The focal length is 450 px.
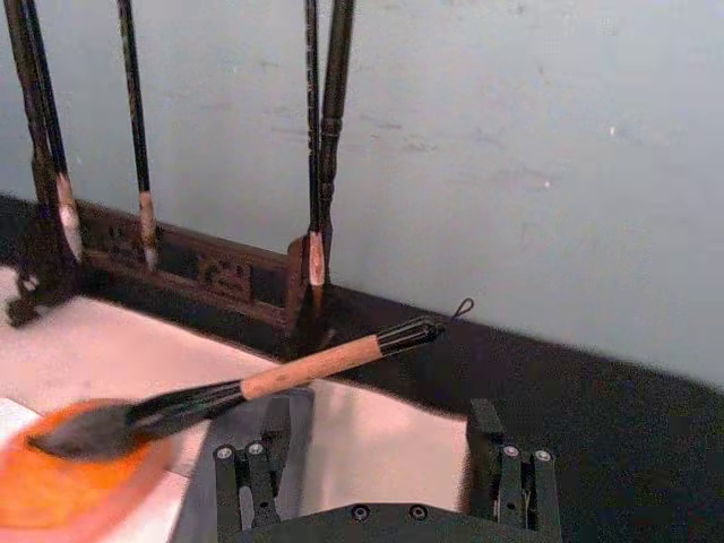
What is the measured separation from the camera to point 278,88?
437mm

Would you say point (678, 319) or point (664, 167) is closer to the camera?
point (664, 167)

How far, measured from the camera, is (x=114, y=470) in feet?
0.835

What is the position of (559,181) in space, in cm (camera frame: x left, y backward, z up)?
(-17.6, -38.9, 7.9)

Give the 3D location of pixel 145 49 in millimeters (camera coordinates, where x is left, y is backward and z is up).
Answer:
(226, -467, 236)

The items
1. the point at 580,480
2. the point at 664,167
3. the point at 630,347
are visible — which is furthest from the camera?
the point at 630,347

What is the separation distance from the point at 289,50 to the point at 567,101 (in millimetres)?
252

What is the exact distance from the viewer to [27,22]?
0.986 ft

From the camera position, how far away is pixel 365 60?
399 millimetres

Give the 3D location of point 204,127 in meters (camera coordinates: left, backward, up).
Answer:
(0.169, -0.484, 0.158)

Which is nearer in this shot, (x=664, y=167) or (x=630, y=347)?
(x=664, y=167)

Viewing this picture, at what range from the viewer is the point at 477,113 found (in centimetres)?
38.7

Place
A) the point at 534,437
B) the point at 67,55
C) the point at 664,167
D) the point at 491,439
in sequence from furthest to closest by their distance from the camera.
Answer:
the point at 67,55 > the point at 664,167 > the point at 534,437 > the point at 491,439

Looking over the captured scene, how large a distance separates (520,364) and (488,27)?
0.290m

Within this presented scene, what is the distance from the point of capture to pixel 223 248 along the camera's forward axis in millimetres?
334

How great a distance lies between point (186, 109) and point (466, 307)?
1.216ft

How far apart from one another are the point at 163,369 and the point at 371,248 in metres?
0.234

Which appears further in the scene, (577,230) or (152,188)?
(152,188)

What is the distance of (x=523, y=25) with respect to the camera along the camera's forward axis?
0.349 metres

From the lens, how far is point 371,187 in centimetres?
45.0

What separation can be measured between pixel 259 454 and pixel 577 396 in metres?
0.330

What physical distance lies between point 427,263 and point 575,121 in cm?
18.6

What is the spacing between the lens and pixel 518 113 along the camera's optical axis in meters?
0.377
